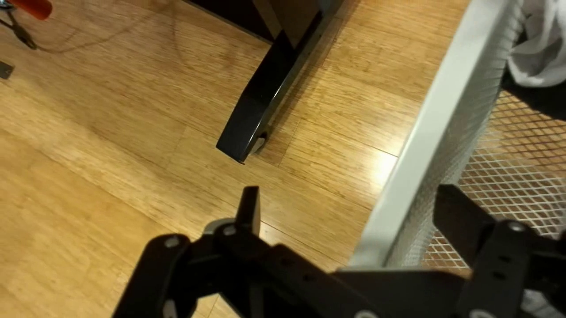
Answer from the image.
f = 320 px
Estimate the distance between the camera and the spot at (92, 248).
About 929 millimeters.
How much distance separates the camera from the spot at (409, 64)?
Somewhere near 764 millimeters.
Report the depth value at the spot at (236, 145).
Roughly 704 millimeters.
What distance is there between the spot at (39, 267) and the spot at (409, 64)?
It's about 1183 millimeters.
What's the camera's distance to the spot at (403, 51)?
Close to 772 millimeters.
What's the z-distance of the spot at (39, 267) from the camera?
I'd say 970 millimeters.
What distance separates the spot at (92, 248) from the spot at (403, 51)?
They're about 990 millimeters apart.
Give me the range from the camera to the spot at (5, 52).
Maybe 1148 millimeters.
